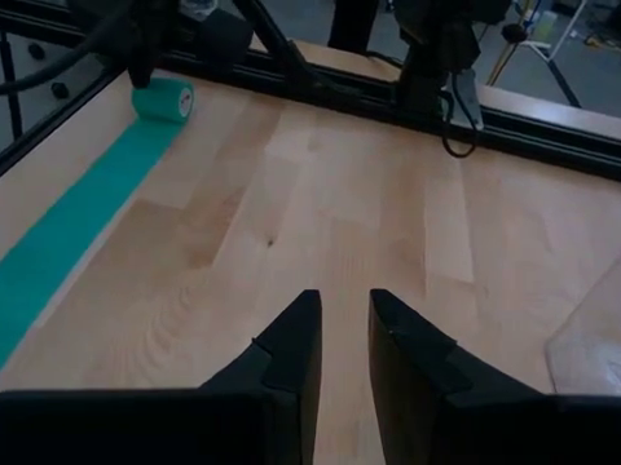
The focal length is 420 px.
Any idea how far the surface at (428, 368) is from the surface at (184, 103)? [cm] Return JSON. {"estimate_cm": 44.0}
From where this photo was taken, how far away is the surface at (588, 160)? [cm] Return JSON. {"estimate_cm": 52.4}
Is the camera more than 13 centimetres away from the surface at (428, 368)? Return JSON. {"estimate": false}
Distance of the surface at (184, 103) from the lens? [cm] Return JSON. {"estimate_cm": 44.6}
From where this photo was taken, how far away is the surface at (384, 243)? [cm] Return JSON. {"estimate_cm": 38.0}
Is the surface at (353, 257) farther from the camera than the surface at (545, 91)? Return JSON. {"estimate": false}
